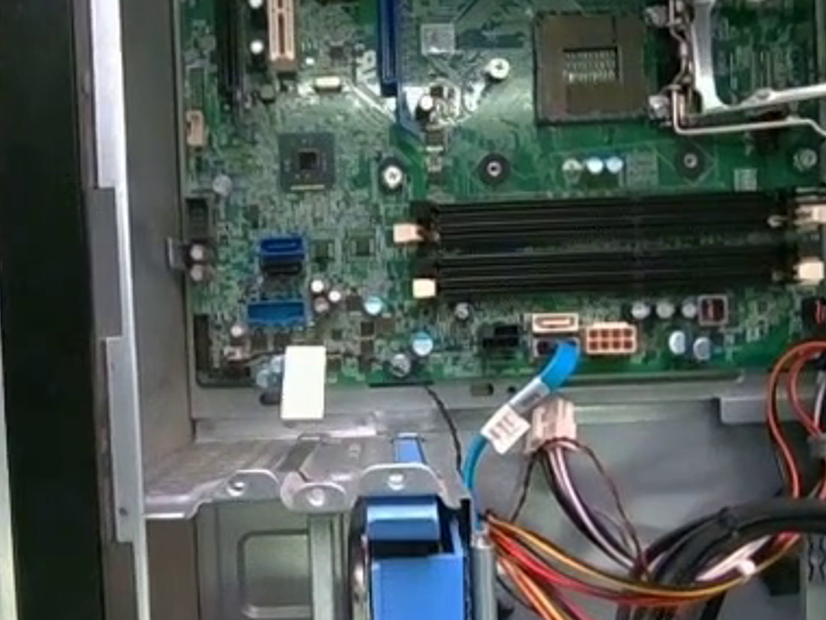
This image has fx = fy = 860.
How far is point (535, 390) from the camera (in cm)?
28.3
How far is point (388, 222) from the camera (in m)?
0.332
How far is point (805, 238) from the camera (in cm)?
31.5
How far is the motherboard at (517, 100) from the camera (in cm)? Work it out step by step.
Physical size ≈ 22.5 cm
Edges: (182, 108), (788, 94)
Apparent size = √((788 - 182)² + (108 - 94)²) = 606 px
Depth = focal length × physical size / apparent size = 860 × 22.5 / 606 = 31.9 cm
